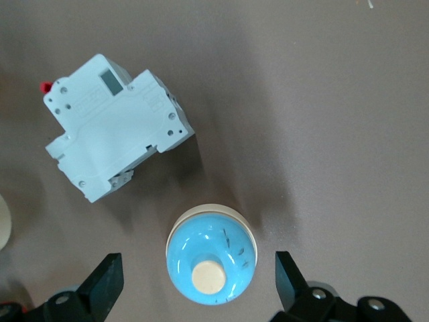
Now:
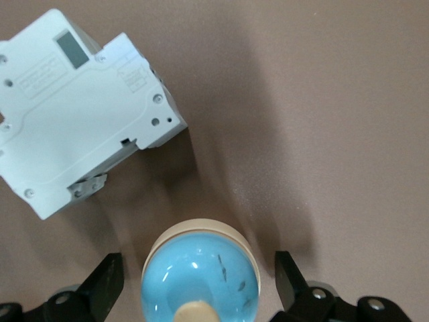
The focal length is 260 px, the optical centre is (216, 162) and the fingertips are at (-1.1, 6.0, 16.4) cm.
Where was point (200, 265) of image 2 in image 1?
[210, 236]
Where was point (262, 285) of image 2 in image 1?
[259, 256]
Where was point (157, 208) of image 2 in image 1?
[172, 195]
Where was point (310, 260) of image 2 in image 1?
[294, 236]
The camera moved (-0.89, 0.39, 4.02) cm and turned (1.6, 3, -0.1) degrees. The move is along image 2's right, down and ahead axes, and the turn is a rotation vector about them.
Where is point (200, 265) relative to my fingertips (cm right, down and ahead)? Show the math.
Match in image 1: (210, 236)
Lens distortion: small
With the camera's turn undone = (210, 236) rotated by (-1.6, -3, 0.1) degrees = (196, 244)
Parallax in y = 244 − 265 = -21 px
Pixels from centre = 244 − 162 = 82 px
Depth = (focal length × move down − pixels from centre × move ahead) ÷ parallax = (260 × 0.39 − 82 × 4.02) ÷ (-21) = (101.4 − 329.64) ÷ (-21) = -228.24 ÷ (-21) = 10.9 cm
Right of the camera = (x − centre x) × depth ÷ focal length = (200 − 216) × 10.9 ÷ 260 = -0.7 cm
Down from the camera = (y − centre y) × depth ÷ focal length = (265 − 162) × 10.9 ÷ 260 = 4.3 cm
From the fingertips = (right, down, depth) − fingertips = (-0.7, 4.3, 10.9) − (-1.1, 6.0, 16.4) = (0.4, -1.7, -5.5) cm
Would the fingertips close on that exact spot? no
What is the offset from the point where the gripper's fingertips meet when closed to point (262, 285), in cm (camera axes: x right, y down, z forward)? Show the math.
Match in image 1: (259, 256)
Lens distortion: small
With the camera's turn undone = (259, 256) rotated by (-1.6, -3, 0.1) degrees = (245, 264)
Parallax in y = 264 − 285 = -21 px
Pixels from centre = 264 − 162 = 102 px
Depth = (focal length × move down − pixels from centre × move ahead) ÷ parallax = (260 × 0.39 − 102 × 4.02) ÷ (-21) = (101.4 − 410.04) ÷ (-21) = -308.64 ÷ (-21) = 14.7 cm
Right of the camera = (x − centre x) × depth ÷ focal length = (262 − 216) × 14.7 ÷ 260 = 2.6 cm
Down from the camera = (y − centre y) × depth ÷ focal length = (285 − 162) × 14.7 ÷ 260 = 7.0 cm
From the fingertips = (right, down, depth) − fingertips = (2.6, 7.0, 14.7) − (-1.1, 6.0, 16.4) = (3.7, 1.0, -1.7) cm
Would the fingertips close on that exact spot? maybe
